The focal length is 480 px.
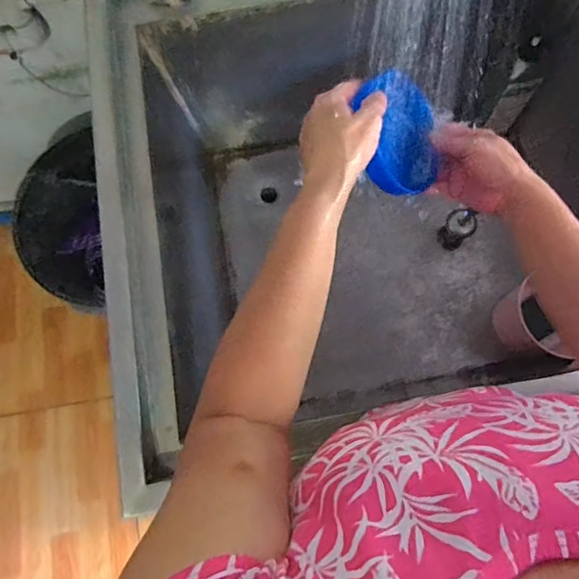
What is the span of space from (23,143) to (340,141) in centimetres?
96.5

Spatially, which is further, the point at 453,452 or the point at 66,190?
the point at 66,190

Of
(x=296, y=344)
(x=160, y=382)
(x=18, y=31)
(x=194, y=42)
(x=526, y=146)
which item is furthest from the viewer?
(x=526, y=146)

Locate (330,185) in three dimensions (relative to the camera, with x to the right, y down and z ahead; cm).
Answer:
(3.5, -8.5, 37.3)

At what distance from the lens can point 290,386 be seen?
0.374m

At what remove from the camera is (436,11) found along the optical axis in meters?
0.617

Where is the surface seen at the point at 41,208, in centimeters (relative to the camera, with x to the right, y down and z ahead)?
(-47.0, -16.4, 95.2)

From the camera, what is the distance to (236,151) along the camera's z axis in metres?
0.945

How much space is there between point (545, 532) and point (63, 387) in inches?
55.23

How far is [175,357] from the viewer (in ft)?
1.749

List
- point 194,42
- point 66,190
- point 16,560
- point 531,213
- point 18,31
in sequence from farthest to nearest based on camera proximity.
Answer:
point 16,560, point 66,190, point 18,31, point 194,42, point 531,213

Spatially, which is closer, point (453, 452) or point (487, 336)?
point (453, 452)

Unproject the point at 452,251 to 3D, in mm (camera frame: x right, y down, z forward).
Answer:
(316, -78, 884)

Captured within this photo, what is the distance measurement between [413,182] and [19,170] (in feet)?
3.344

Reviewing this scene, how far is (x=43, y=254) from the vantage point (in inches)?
36.30

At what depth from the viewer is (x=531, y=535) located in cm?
21.0

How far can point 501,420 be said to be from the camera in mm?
300

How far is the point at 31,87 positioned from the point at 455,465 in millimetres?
1037

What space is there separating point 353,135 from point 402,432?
0.223 meters

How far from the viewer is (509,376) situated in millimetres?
822

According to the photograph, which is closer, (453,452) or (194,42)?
(453,452)

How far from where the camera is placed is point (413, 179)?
483 mm

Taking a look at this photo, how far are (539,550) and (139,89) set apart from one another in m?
0.593
